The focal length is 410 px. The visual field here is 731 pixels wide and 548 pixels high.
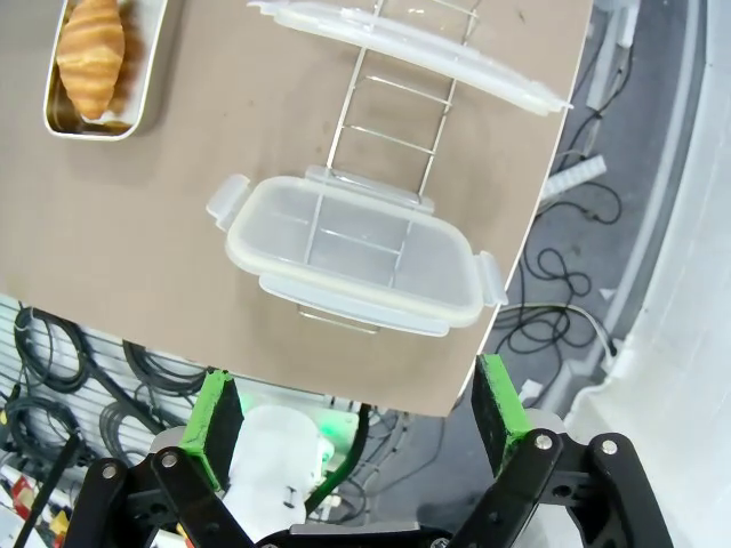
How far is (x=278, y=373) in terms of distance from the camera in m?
0.458

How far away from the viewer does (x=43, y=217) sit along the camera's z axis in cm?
39.2

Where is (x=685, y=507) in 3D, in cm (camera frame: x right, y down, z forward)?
(92.5, 65.0, 80.7)

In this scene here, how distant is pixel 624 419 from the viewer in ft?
4.174

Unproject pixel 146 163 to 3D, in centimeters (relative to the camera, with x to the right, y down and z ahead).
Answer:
(-22.4, -12.2, 37.6)

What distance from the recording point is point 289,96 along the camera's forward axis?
0.359 meters

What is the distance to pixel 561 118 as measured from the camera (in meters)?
0.365

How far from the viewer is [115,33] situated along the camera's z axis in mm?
298

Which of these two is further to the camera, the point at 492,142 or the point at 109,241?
the point at 109,241

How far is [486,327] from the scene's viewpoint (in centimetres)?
44.2

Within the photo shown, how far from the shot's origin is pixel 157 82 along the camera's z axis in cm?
34.4

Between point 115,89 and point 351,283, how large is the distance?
334 millimetres

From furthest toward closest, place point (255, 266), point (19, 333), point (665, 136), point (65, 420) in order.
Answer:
point (665, 136) → point (65, 420) → point (19, 333) → point (255, 266)

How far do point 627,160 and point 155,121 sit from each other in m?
1.452

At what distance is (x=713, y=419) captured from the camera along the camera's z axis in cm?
86.7

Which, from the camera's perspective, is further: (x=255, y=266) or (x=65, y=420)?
(x=65, y=420)

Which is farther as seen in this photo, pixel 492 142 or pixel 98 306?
pixel 98 306

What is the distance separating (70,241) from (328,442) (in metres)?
0.489

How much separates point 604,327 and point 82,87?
1694 millimetres

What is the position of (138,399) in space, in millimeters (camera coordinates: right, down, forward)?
(-389, 200, 624)

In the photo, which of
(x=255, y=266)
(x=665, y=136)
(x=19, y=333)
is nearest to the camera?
(x=255, y=266)

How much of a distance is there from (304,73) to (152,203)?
20.3cm

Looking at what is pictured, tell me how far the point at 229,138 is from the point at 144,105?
0.296 feet
